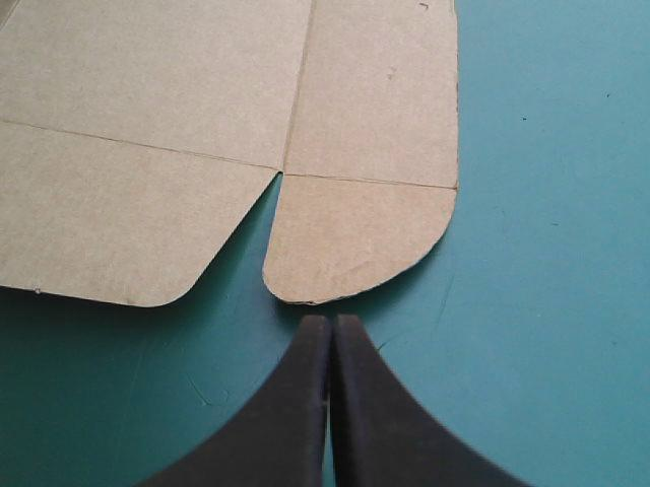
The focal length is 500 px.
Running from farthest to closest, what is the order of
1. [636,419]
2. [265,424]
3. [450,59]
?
[450,59] > [636,419] > [265,424]

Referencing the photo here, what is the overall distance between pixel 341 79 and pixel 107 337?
19.6 cm

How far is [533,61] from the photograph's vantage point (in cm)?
31.6

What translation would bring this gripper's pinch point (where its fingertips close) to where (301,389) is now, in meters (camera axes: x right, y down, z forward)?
(-0.005, -0.004, -0.037)

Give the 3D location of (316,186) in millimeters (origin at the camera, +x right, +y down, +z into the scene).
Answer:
(-4, -18, 273)

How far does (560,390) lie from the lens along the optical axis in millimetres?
221

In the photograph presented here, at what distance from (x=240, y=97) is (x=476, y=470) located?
0.892 ft

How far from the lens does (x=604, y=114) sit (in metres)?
0.295

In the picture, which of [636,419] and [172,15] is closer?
[636,419]

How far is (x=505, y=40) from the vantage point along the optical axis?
0.326m

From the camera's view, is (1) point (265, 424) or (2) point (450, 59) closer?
(1) point (265, 424)

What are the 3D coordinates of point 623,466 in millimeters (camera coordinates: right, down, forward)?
(122, 101, 206)

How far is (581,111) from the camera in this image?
0.971 ft

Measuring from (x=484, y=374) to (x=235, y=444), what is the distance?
182 mm

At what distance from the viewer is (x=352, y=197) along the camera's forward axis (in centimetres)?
26.8

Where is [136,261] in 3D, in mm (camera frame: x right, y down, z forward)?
(-91, 20, 246)

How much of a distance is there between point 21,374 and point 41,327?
0.074 feet

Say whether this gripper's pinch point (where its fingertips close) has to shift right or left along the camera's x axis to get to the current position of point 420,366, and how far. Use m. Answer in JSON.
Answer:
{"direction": "right", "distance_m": 0.042}

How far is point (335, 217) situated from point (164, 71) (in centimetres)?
14.9

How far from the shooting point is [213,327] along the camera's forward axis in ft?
0.783

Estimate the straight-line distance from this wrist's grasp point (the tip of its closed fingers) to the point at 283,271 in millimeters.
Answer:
125

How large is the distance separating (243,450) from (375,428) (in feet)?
0.064

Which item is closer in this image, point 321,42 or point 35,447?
point 35,447

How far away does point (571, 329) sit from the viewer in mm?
234

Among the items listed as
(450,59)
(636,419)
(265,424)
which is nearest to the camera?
(265,424)

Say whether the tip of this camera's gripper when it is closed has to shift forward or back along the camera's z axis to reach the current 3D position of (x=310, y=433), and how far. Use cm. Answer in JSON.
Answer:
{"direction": "back", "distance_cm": 5.1}

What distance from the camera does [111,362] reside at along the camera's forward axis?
0.762 ft
